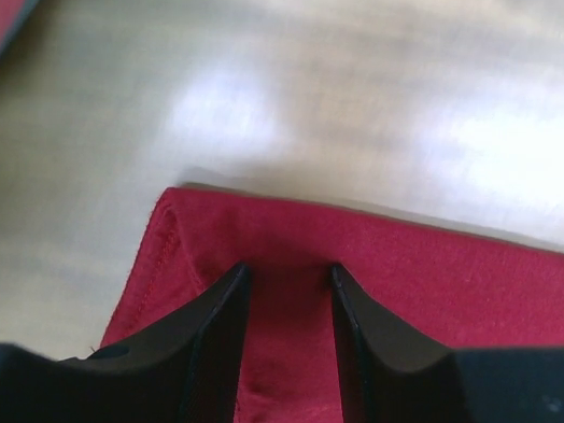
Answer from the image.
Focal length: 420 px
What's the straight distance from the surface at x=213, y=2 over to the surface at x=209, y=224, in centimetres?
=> about 7.1 centimetres
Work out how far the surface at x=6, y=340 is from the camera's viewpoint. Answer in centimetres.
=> about 16.9 centimetres
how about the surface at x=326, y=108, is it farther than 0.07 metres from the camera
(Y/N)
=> Y
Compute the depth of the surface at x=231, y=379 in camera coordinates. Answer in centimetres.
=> about 11.1 centimetres
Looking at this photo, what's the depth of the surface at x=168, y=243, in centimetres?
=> about 14.9 centimetres
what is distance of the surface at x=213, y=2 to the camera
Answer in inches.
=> about 5.2 inches
